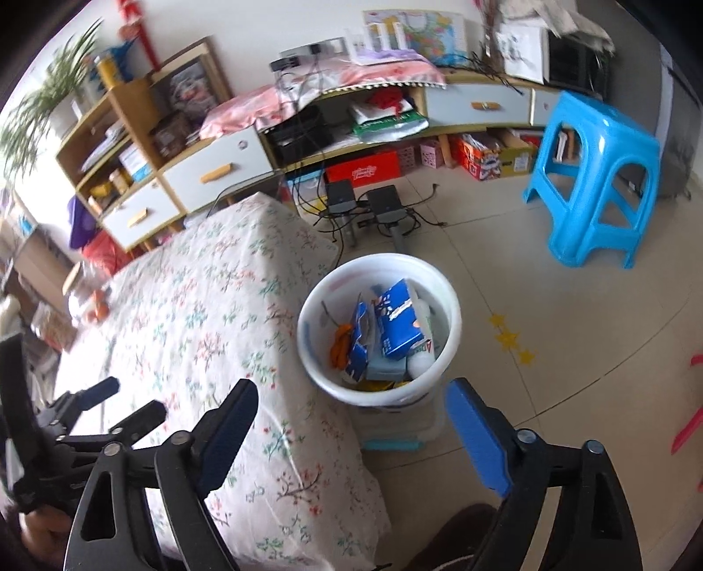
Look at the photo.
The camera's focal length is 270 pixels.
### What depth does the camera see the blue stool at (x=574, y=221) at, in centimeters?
~52.5 centimeters

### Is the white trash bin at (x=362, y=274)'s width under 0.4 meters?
yes

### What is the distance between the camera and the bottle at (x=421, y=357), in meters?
~0.329 meters

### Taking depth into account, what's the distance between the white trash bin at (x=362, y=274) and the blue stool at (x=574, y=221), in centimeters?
~64.4 centimeters

